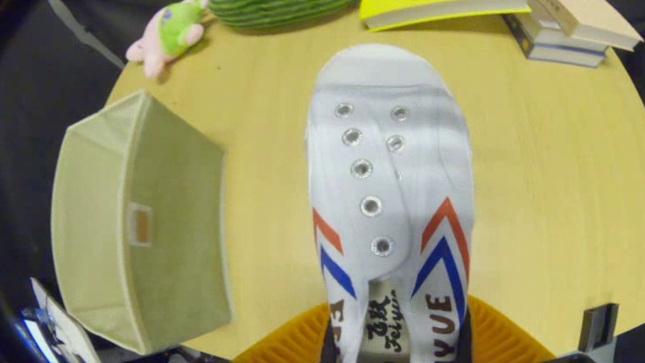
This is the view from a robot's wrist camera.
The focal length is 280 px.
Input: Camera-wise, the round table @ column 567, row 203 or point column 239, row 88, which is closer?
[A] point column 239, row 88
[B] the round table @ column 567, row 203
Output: [B]
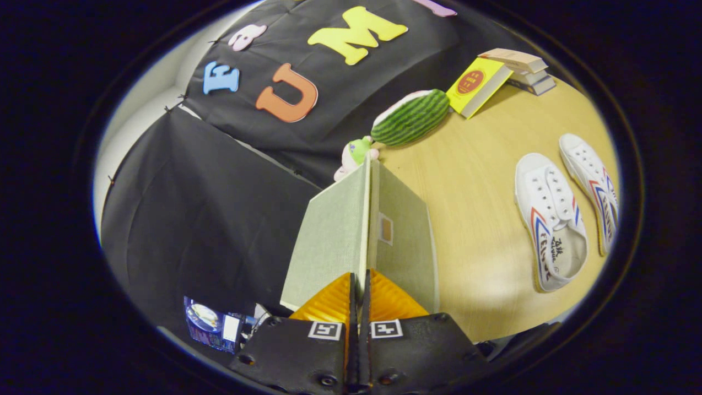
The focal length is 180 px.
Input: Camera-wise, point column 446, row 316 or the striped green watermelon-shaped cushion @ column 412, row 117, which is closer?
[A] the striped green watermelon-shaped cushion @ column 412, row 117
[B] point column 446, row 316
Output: [B]
